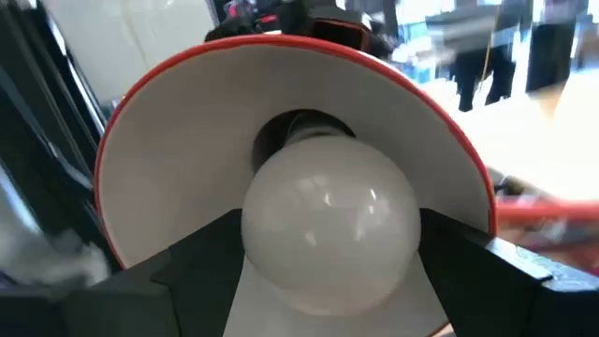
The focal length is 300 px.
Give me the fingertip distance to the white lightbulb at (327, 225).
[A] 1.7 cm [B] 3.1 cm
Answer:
[B] 3.1 cm
